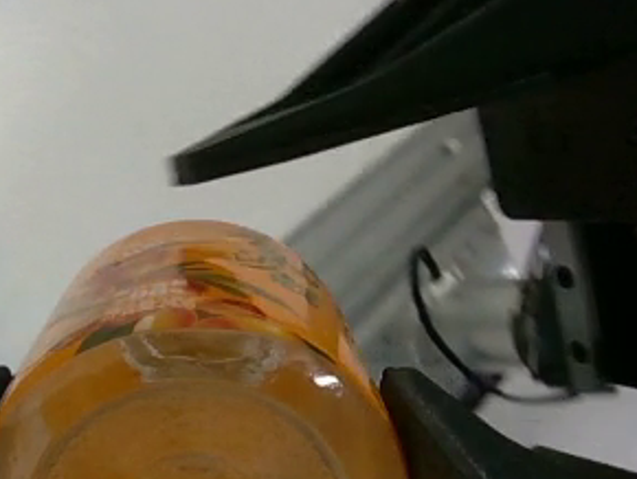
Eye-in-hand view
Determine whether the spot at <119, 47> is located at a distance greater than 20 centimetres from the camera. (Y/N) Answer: Y
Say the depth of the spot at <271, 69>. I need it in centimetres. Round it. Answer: 55
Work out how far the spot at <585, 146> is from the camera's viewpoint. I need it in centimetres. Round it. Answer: 19
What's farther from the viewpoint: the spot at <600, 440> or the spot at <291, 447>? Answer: spot at <600, 440>
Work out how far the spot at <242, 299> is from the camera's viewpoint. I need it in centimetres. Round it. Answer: 13
